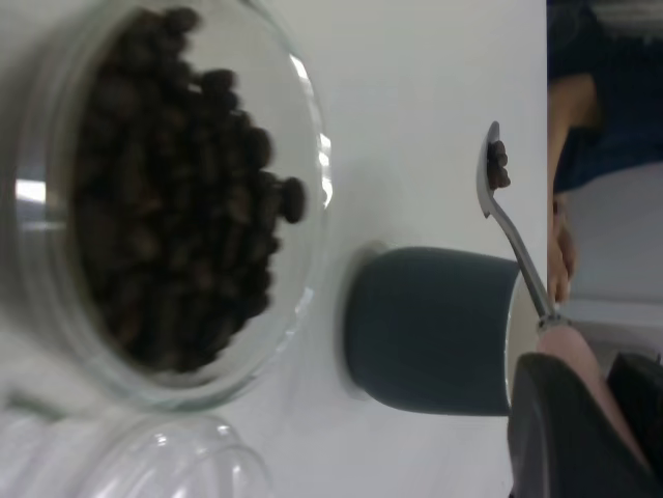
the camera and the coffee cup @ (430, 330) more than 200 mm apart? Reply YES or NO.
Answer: YES
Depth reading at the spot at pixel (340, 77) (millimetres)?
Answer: Approximately 340 mm
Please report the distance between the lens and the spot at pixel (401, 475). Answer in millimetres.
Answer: Approximately 438 mm
